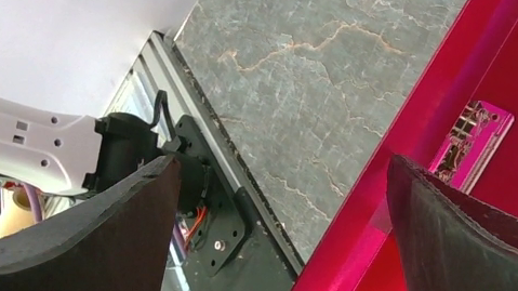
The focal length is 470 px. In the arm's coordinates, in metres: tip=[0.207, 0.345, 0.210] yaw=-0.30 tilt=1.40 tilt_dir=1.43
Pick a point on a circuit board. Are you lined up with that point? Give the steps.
Circuit board: pixel (474, 140)
Where the gripper would land if lowered vertically: (512, 242)
Offset right in the image ≈ -0.009 m
Offset up in the image ≈ 0.067 m
Image right, in the arm's axes = (cos(yaw), sin(yaw)) = (cos(-0.30), sin(-0.30)) = (0.955, -0.296)
Image up, in the arm's axes = (-sin(yaw), cos(yaw)) = (0.296, 0.955)
Move = offset right × image right + offset up × image up = -0.009 × (0.955, -0.296) + 0.067 × (0.296, 0.955) = (0.011, 0.067) m
New position = tip + move = (0.207, 0.345) + (0.011, 0.067) = (0.218, 0.412) m
Length of the move = √(0.011² + 0.067²) = 0.068 m
Lined up (within 0.02 m)? 0.068 ≥ 0.02, so no
